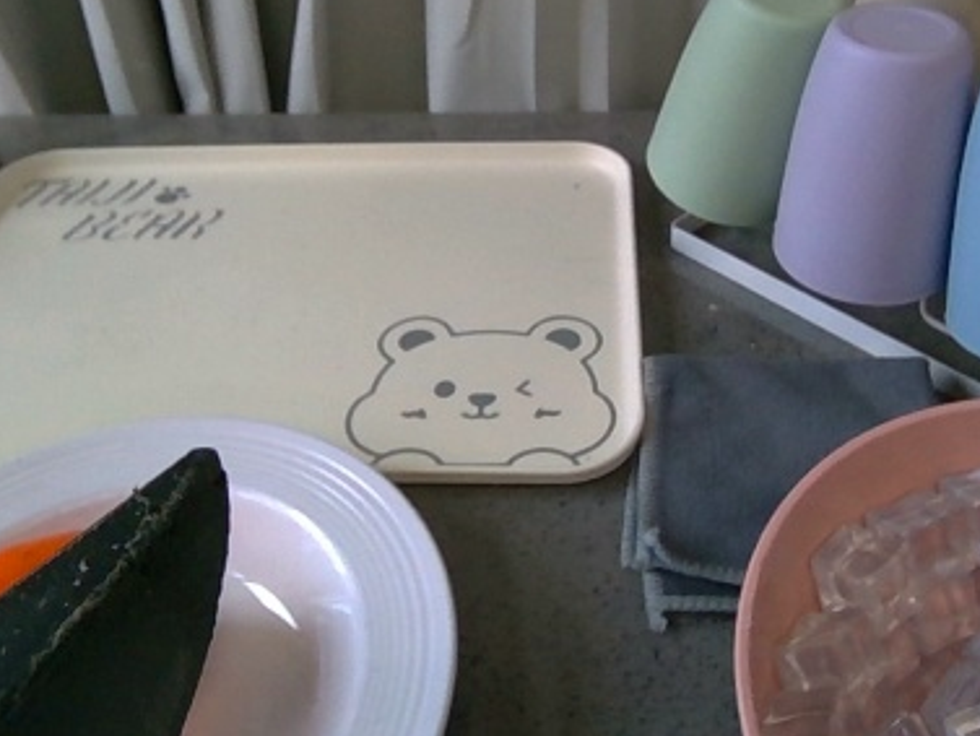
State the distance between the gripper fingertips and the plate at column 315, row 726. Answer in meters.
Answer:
0.269
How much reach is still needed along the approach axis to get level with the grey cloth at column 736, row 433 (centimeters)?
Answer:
25.1
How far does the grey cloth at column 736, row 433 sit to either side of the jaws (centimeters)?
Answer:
5.8 to the right
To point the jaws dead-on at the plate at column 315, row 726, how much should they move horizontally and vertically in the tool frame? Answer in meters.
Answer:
0.088 to the left, 0.219 down
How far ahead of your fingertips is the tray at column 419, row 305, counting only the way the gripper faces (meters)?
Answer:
0.358
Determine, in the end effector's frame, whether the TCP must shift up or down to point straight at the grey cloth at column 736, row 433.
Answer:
down
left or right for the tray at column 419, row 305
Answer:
left
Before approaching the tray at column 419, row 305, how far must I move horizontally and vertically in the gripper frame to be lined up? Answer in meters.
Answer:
0.085 to the left, 0.212 down
